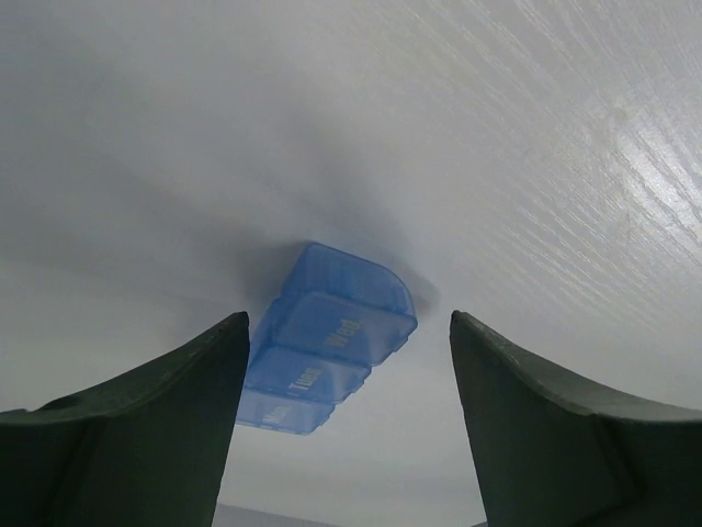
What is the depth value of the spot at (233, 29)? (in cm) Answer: Approx. 9.2 cm.
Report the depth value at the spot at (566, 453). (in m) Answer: Approx. 0.064 m.
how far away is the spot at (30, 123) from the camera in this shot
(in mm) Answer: Approx. 104 mm.
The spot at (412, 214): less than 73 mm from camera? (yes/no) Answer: No.
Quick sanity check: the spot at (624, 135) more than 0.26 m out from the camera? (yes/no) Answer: No.
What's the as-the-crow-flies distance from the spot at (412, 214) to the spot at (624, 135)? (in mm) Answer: Approx. 61 mm.
